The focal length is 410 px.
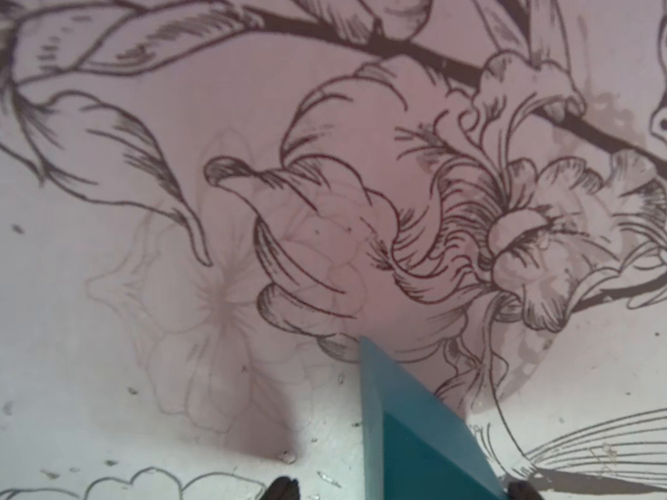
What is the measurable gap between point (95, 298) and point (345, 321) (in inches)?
2.02

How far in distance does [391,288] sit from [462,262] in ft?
0.060

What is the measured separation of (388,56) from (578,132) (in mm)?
48

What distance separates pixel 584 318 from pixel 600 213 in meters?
0.027

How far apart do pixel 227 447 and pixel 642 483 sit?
0.130 m

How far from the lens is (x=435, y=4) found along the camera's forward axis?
83 millimetres

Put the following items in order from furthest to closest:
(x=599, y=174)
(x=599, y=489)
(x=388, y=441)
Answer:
(x=599, y=489)
(x=599, y=174)
(x=388, y=441)

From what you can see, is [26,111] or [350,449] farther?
[350,449]

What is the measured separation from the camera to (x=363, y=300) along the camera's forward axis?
0.318 feet

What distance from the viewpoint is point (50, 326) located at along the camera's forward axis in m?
0.095

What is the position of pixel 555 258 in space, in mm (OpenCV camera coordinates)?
(57, 2, 97)

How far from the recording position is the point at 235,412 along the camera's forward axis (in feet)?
0.334

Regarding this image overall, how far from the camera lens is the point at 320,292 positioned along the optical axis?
0.096 metres

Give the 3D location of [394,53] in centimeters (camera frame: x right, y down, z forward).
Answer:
(1.3, -3.8, 8.5)

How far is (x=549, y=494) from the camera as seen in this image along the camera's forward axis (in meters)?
0.114

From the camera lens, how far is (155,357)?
0.320 feet

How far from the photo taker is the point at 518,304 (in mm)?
99

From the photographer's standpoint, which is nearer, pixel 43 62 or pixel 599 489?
pixel 43 62

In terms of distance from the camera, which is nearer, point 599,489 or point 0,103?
point 0,103

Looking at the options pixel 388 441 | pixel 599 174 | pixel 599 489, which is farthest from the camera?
pixel 599 489

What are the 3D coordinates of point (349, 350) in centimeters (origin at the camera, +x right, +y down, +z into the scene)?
(0.4, 2.3, 10.0)

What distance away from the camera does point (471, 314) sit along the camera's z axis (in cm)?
9.9

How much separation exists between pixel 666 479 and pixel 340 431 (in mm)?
113
